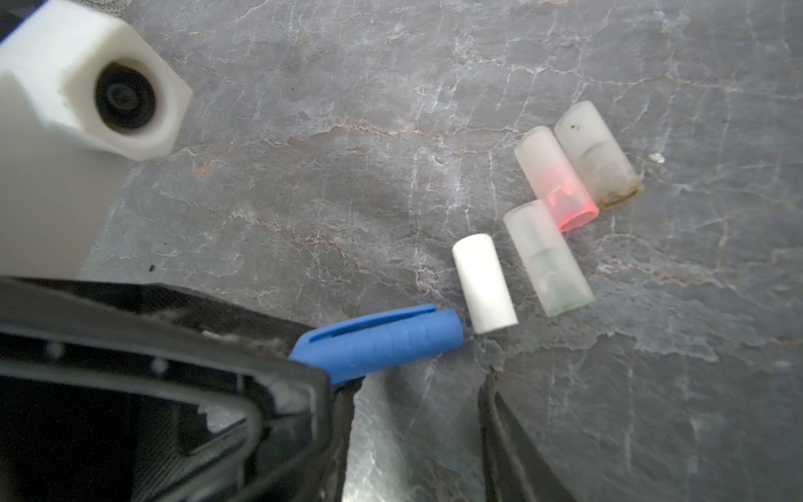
By how much, and which way, is the blue pen at pixel (374, 342) off to the side of the gripper (cm)? Positive means right. Answer: -1.0
you need to point at the blue pen at pixel (374, 342) - up or down in your camera picture? Answer: up
